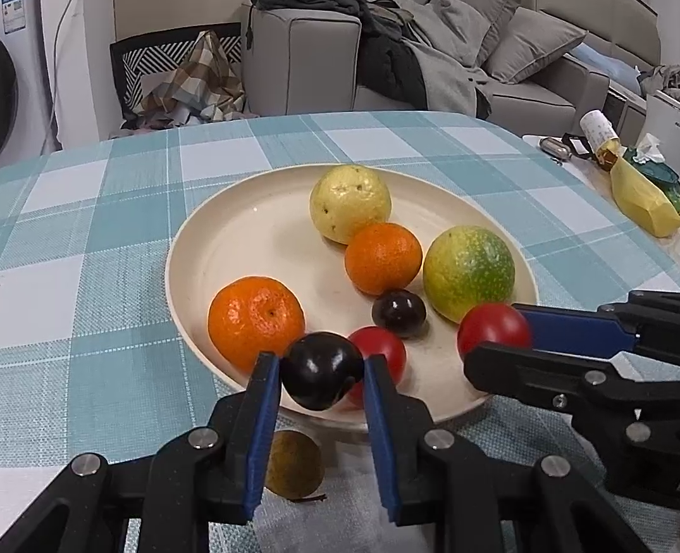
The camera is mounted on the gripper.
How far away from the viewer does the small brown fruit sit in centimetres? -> 11.9
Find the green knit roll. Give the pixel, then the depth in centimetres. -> not in frame
